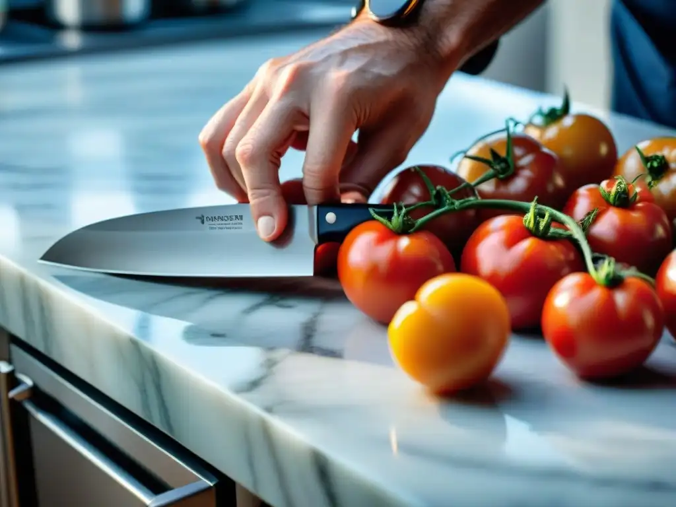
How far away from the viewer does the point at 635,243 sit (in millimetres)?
808

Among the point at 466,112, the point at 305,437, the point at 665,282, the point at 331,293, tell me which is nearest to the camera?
the point at 305,437

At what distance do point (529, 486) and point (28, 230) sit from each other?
0.65m

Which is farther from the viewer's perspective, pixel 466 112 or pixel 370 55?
pixel 466 112

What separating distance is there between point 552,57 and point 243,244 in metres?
2.42

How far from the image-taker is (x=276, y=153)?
36.5 inches

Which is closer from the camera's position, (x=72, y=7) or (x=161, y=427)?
(x=161, y=427)

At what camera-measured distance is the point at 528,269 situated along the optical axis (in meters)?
0.76

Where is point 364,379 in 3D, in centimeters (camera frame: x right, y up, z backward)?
(2, -9, -72)

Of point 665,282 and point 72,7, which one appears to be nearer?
point 665,282

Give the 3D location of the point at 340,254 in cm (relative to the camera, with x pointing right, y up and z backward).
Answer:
(0, 0, -82)

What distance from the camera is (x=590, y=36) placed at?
116 inches

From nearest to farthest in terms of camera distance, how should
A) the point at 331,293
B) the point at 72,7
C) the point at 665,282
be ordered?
the point at 665,282, the point at 331,293, the point at 72,7

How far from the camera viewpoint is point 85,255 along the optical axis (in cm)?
91

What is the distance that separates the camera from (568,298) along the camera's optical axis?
2.28ft

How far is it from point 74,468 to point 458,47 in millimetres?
608

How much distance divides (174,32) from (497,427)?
1635 mm

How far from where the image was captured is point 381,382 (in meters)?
0.72

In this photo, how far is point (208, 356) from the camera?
2.48ft

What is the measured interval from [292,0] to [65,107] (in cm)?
114

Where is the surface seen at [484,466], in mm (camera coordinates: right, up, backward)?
(92, -133, -611)

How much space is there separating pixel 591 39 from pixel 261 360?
8.07 ft

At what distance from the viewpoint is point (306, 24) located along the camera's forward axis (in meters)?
2.26
